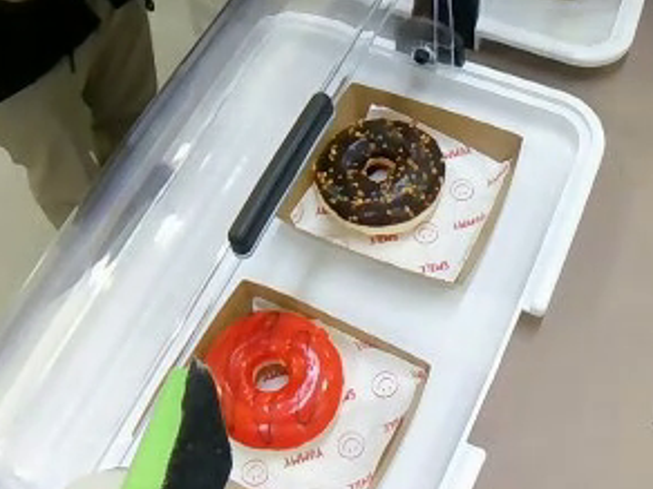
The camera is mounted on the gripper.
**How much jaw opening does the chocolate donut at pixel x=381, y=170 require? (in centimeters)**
9.6

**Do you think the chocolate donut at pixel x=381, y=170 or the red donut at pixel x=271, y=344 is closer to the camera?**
red donut

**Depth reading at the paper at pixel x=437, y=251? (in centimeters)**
56.9

